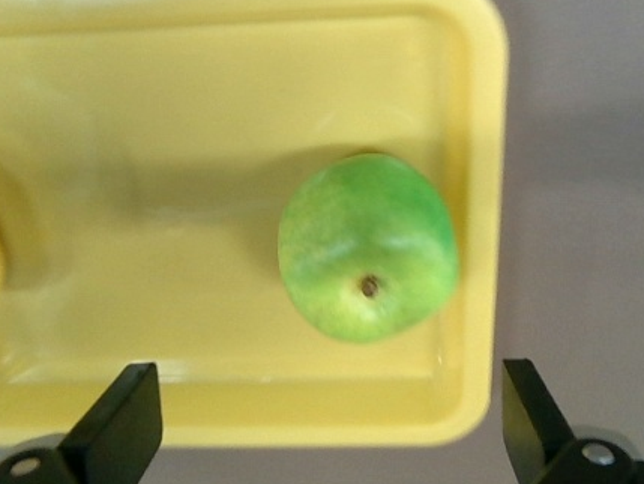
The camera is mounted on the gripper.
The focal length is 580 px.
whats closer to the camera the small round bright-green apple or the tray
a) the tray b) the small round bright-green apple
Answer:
b
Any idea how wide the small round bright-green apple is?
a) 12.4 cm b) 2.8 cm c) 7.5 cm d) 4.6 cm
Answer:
c
